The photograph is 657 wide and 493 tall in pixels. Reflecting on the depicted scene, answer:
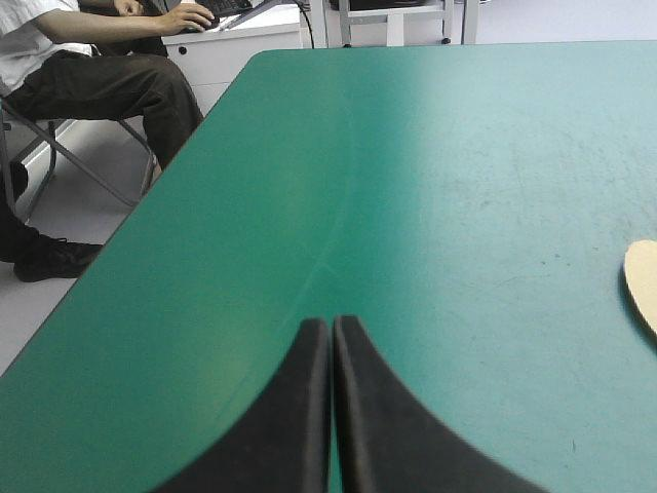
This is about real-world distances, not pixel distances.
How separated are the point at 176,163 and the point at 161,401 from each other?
0.914 ft

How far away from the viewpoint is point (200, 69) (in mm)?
1577

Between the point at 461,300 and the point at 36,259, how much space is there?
1602 mm

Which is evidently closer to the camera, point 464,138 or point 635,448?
point 635,448

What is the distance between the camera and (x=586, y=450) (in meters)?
0.26

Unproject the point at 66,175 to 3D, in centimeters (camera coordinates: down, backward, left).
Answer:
(-19.1, -211.5, 106.6)

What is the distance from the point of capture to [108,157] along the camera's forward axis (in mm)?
2165

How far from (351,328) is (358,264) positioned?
27.6cm

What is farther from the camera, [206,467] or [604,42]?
[604,42]

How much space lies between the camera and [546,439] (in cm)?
27.0

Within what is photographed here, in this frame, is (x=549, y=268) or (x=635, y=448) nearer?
(x=635, y=448)

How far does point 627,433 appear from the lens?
0.27 m

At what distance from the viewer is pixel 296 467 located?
0.207ft

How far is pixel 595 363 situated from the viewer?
30.3 cm

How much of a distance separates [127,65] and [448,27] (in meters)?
1.72

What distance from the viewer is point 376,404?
80mm

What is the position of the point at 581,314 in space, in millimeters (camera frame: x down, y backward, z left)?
(61, -331, -166)

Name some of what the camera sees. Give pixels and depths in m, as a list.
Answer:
- box (642, 282): 0.347 m
- counter (206, 154): 0.532 m
